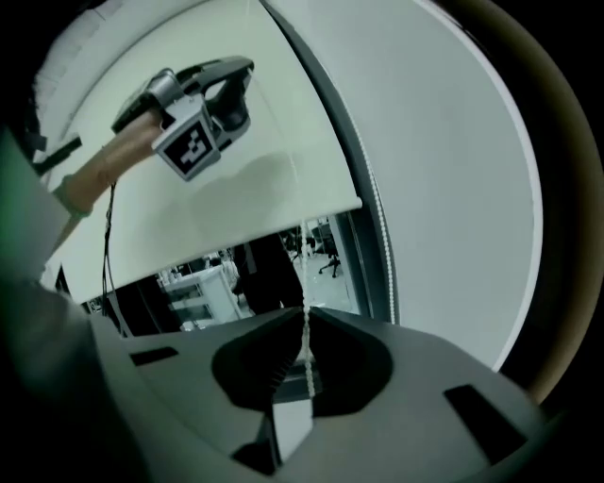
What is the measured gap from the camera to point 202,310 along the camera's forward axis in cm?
161.8

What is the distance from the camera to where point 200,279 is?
1.521 meters
